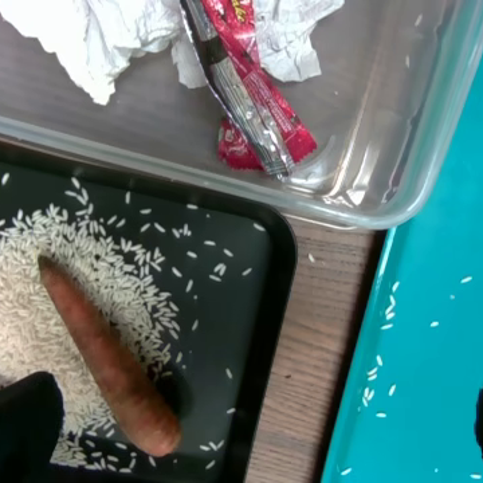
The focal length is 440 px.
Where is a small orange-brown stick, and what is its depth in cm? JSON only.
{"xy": [110, 362], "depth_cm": 23.0}
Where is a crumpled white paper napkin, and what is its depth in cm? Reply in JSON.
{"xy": [110, 34], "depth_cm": 19.2}
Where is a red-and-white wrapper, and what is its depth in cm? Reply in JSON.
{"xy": [279, 113], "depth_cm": 21.5}
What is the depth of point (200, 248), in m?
0.249
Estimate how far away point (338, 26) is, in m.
0.242
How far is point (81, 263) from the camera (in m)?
0.245
